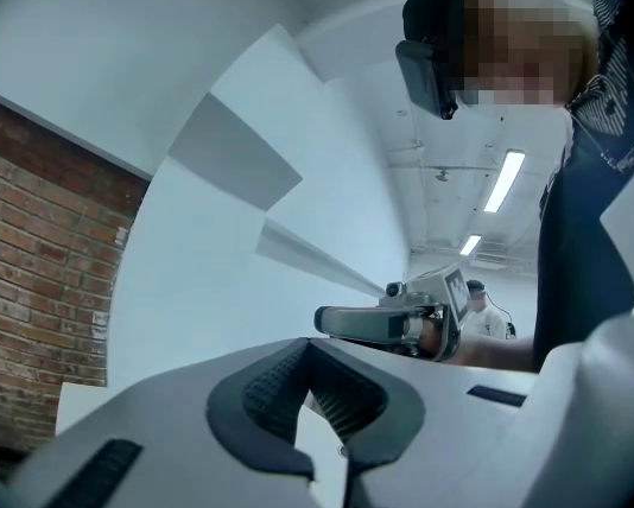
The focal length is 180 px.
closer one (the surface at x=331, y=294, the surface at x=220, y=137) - the surface at x=220, y=137
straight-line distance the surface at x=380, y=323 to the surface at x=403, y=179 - 2.653 metres
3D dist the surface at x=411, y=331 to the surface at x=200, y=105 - 0.531 metres
